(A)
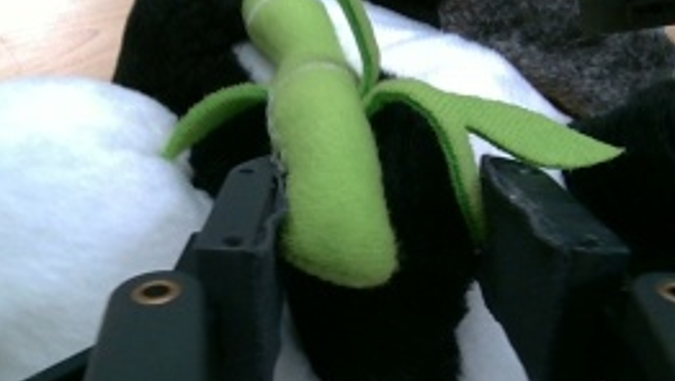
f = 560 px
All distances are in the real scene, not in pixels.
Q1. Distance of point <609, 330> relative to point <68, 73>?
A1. 9.5 inches

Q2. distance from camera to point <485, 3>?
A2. 11.2 inches

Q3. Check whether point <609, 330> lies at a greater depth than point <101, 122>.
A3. no

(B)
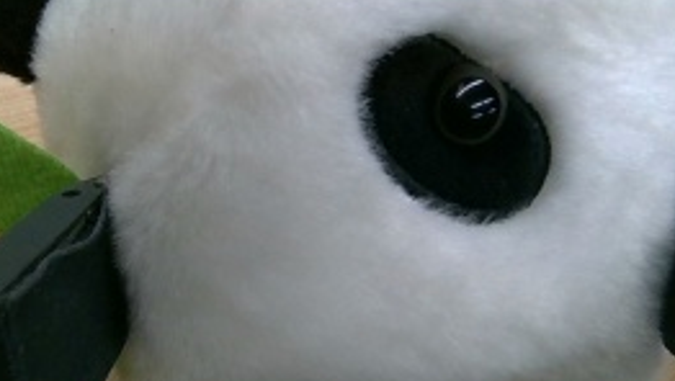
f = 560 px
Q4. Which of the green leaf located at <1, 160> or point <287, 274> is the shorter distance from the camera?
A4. point <287, 274>

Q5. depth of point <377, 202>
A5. 2.9 inches

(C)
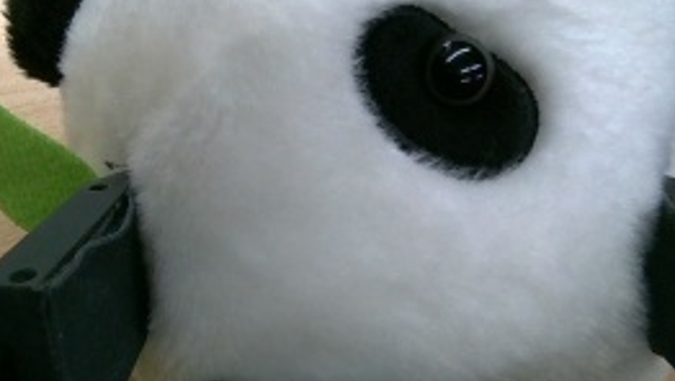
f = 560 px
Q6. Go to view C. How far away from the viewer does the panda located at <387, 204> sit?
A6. 2.7 inches

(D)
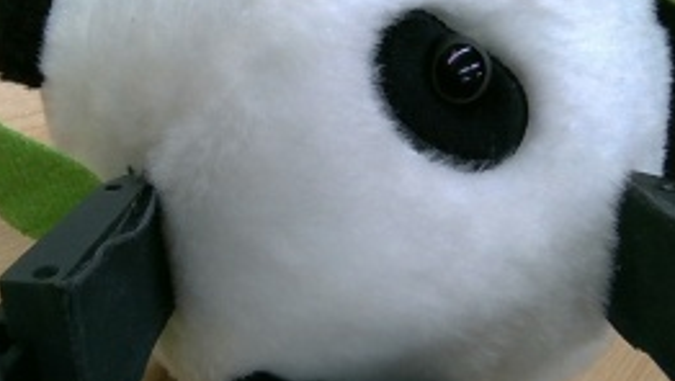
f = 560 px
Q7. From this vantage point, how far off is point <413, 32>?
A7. 3.1 inches

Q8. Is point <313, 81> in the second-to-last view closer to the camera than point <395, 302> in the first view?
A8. yes

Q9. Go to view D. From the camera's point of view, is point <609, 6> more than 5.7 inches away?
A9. no

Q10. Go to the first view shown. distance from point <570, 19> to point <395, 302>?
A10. 9.2 inches

